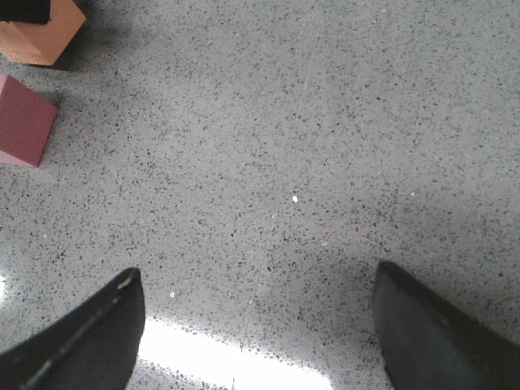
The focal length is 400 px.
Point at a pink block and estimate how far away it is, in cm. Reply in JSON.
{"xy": [28, 115], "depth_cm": 34.1}
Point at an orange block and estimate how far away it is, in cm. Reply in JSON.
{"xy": [26, 42], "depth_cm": 33.7}
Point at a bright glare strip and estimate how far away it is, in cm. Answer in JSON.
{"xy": [212, 361], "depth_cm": 28.1}
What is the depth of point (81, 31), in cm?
39.7
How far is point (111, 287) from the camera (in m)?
0.10
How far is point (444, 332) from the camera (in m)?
0.08
